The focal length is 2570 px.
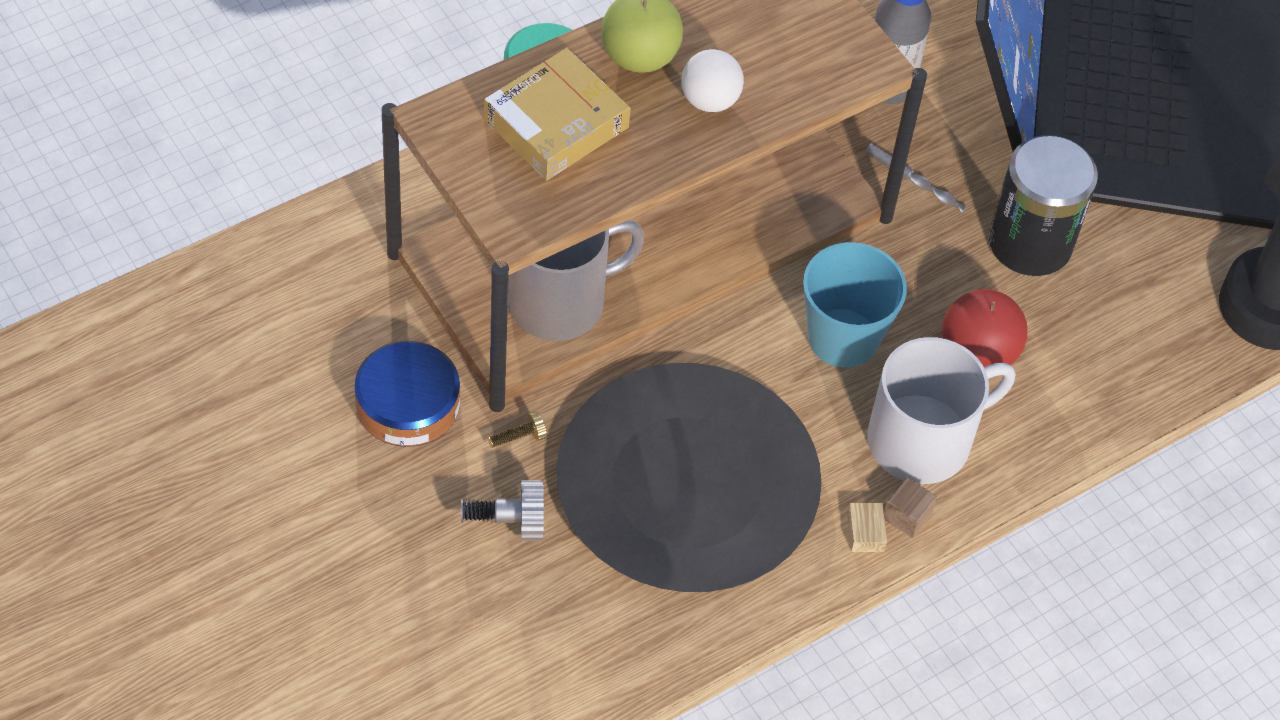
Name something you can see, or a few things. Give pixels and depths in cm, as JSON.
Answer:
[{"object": "can", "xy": [1042, 205], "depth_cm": 212.5}, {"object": "box", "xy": [556, 113], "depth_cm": 199.5}]

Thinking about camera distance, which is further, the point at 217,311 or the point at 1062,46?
the point at 1062,46

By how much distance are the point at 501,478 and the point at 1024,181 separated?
49.8 centimetres

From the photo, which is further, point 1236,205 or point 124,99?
point 124,99

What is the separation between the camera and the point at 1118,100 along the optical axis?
90.89 inches

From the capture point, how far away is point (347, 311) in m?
2.15

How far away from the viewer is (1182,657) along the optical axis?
2845 millimetres

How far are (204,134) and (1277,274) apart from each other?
1.49m

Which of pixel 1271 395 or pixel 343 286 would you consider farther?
pixel 1271 395

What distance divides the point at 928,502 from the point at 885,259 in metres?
0.21

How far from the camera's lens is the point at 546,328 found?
6.942 ft

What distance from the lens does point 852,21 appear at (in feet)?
6.88

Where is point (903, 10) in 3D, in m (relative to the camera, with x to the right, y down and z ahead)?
(0.227, -0.301, 2.215)

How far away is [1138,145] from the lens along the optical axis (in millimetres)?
2282

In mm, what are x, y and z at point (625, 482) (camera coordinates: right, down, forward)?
(-12, 99, 2073)

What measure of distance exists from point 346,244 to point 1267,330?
782 millimetres

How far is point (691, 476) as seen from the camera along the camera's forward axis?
208.0cm

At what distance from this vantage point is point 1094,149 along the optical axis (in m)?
2.28
